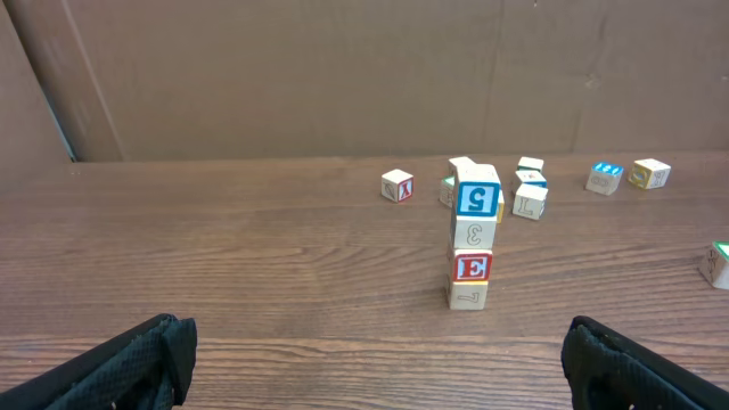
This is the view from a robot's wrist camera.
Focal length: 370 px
Q: how far away is the tower at pixel (474, 245) from the spot at (260, 80)
A rough figure will do. Don't use digits.
A: forty-five centimetres
Q: What depth does the camera see the spot at (260, 80) at? A rough figure will do. Don't use digits.
A: fifty-eight centimetres
Q: At what distance from the camera does the spot at (291, 243) appear? A rough figure will do. Don't use digits.
A: forty-one centimetres
Q: I want to know how far the spot at (170, 97) is from the camera. A rough figure will do. Don't use digits.
A: sixty-one centimetres
Q: In terms of distance to the camera, which is greater: the tower at pixel (474, 245) or the spot at (123, 173)?
A: the spot at (123, 173)
Q: Compute the norm of the vector from the spot at (522, 104) to the spot at (210, 245). A rough figure will do. Don't use digits.
A: forty-nine centimetres
Q: Range to the spot at (210, 245)? A rough figure will do. Don't use digits.
A: forty-one centimetres
Q: Depth reading at the spot at (522, 104)? A rough figure will do. Don't use digits.
A: fifty-eight centimetres
